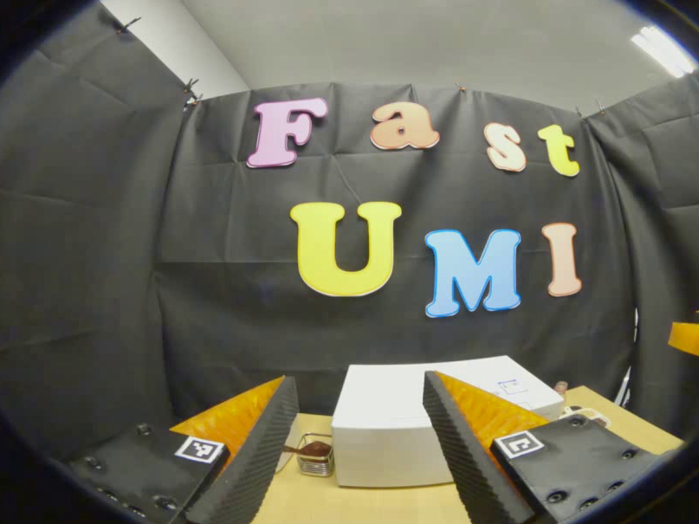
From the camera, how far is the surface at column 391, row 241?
85 cm
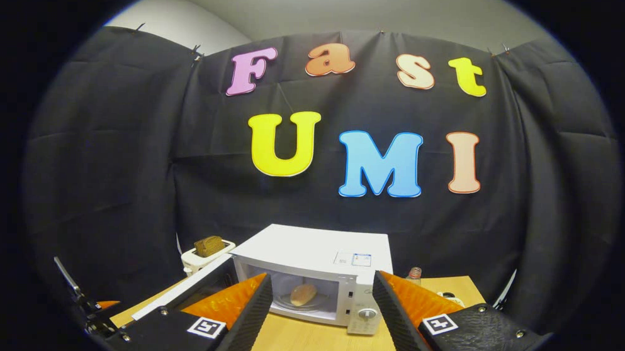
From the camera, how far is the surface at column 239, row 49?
90 cm
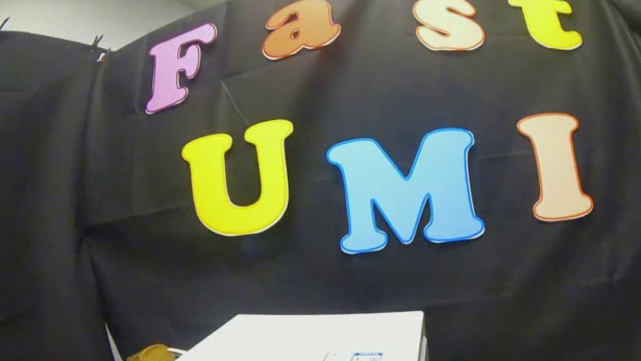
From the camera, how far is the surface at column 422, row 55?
78 cm
